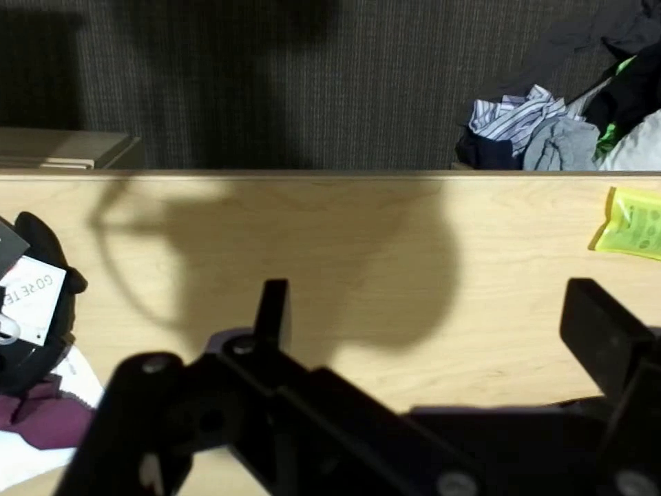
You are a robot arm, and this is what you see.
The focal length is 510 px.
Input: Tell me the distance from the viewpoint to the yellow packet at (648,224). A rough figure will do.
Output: The camera is 46 cm from the yellow packet at (648,224).
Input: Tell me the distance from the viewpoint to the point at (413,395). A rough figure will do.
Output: The camera is 51 cm from the point at (413,395).
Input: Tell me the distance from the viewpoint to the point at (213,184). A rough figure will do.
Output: The camera is 40 cm from the point at (213,184).
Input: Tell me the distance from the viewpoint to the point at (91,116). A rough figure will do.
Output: The camera is 110 cm from the point at (91,116).
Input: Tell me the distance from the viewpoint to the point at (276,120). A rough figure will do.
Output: The camera is 116 cm from the point at (276,120).
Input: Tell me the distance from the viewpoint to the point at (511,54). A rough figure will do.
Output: The camera is 117 cm from the point at (511,54).
